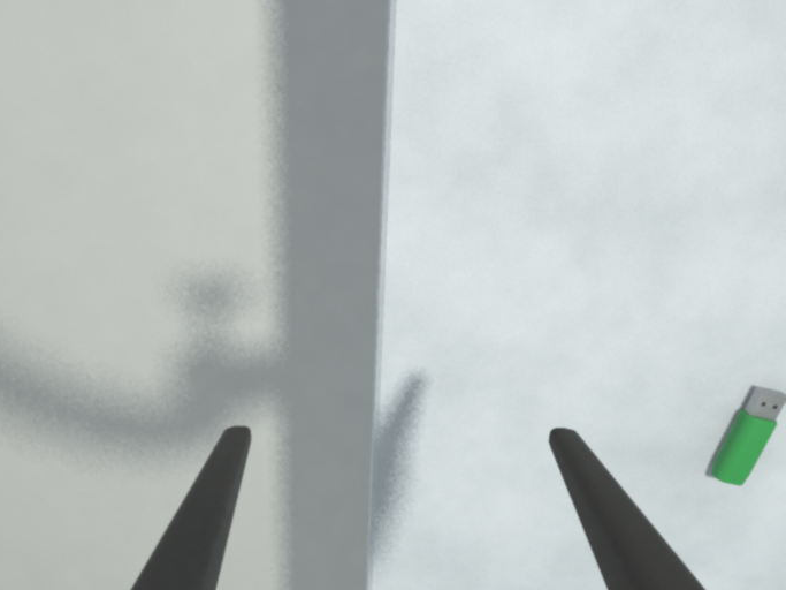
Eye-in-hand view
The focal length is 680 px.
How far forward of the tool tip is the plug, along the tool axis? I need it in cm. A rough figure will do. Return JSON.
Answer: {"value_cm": 11}
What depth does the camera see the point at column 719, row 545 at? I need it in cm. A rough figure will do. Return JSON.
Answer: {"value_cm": 32}
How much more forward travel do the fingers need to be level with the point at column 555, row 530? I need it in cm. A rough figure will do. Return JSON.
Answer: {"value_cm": 12}
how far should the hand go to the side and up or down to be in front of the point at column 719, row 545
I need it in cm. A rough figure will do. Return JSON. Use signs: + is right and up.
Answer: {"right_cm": 16, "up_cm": -14}
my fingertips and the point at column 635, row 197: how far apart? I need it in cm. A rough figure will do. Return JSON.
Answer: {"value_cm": 15}
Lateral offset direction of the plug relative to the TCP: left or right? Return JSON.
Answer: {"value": "right"}
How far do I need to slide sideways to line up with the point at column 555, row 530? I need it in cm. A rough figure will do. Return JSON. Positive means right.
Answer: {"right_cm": 8}
